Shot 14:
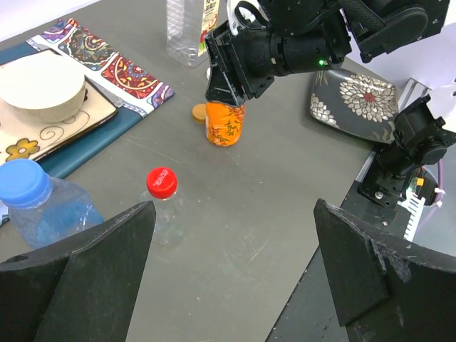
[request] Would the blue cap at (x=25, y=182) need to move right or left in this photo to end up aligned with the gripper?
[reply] right
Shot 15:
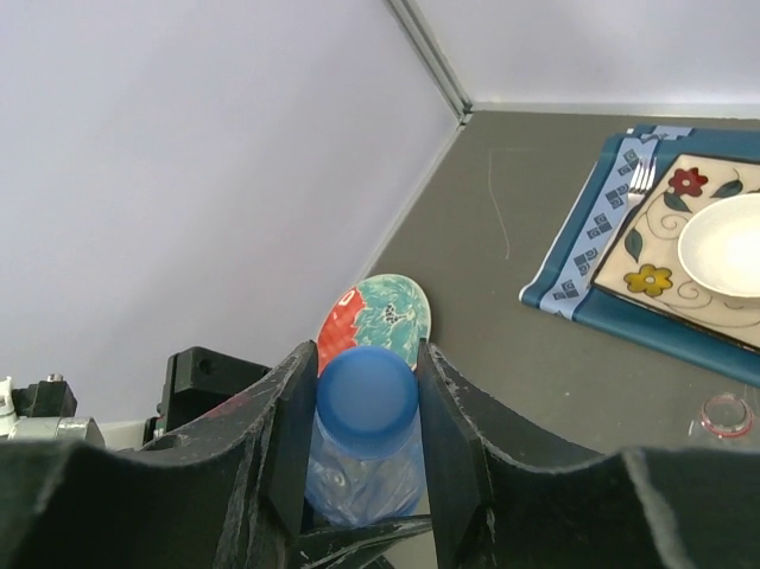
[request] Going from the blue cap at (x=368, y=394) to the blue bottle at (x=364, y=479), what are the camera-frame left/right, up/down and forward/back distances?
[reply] 0.003 m to the left, 0.044 m down and 0.045 m forward
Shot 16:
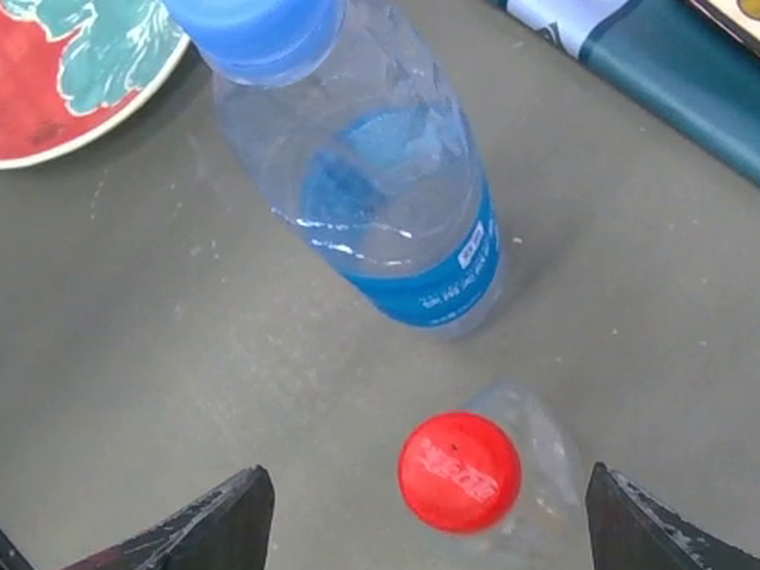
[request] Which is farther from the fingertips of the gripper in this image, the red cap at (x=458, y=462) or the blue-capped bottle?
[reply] the blue-capped bottle
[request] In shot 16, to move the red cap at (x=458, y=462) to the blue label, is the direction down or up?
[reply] up
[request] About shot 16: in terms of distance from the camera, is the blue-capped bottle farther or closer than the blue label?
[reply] closer
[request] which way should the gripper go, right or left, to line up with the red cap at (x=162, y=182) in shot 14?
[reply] left
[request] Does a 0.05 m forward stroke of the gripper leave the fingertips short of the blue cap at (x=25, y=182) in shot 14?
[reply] no
